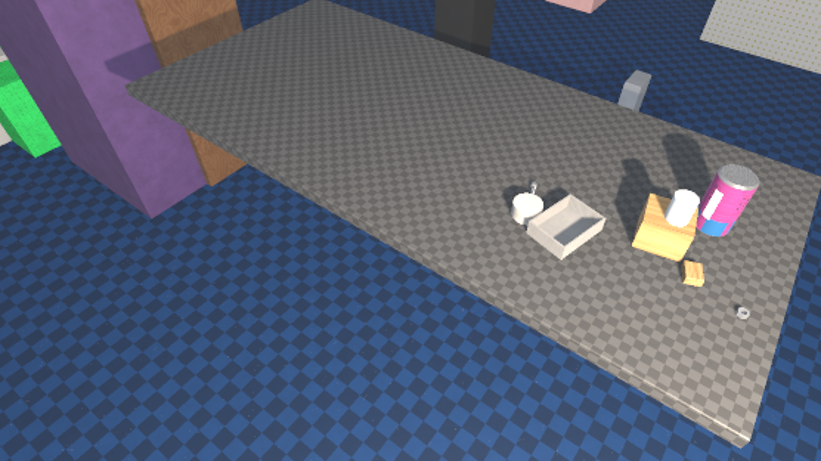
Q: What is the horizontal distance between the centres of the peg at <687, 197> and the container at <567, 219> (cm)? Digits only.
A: 18
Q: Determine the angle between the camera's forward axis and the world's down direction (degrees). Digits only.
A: 43
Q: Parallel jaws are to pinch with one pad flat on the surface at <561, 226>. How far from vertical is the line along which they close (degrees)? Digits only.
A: 0
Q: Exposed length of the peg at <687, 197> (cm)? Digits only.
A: 5
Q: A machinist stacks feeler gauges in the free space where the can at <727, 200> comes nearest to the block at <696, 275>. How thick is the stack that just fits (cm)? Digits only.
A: 9
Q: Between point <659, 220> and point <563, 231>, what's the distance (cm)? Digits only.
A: 16
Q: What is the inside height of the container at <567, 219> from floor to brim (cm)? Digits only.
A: 3
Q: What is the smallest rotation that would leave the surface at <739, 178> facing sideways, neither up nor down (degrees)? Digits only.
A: 88
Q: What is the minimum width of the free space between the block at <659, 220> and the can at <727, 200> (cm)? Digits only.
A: 2
